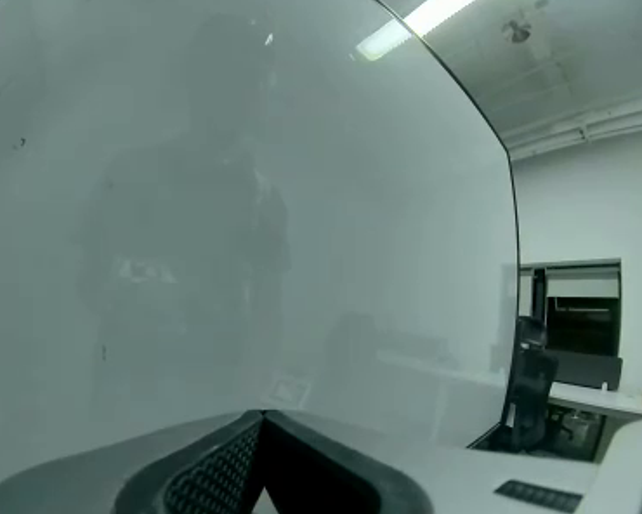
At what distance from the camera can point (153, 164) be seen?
14.5 cm

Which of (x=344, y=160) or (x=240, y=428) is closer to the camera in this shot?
(x=240, y=428)

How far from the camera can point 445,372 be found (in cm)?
36.6

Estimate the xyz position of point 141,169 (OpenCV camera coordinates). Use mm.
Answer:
(-112, -59, 140)

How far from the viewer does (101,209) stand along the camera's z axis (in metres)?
0.122

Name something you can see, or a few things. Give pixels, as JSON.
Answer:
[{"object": "desk chair", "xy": [530, 384]}]

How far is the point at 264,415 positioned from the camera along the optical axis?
0.294ft

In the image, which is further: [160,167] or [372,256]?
[372,256]

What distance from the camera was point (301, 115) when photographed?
22.8cm

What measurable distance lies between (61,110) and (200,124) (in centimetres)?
9.7

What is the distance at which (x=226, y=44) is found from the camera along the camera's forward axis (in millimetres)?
188

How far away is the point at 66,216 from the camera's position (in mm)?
108

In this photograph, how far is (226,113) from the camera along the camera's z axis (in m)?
0.182

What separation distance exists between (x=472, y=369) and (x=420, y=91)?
0.479 metres

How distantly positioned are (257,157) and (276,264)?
86mm

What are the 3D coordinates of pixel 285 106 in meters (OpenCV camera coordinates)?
(-0.028, -0.135, 0.218)

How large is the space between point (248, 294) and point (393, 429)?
10.33 inches

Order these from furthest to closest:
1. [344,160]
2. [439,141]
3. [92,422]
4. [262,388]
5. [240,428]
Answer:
[439,141]
[344,160]
[262,388]
[92,422]
[240,428]
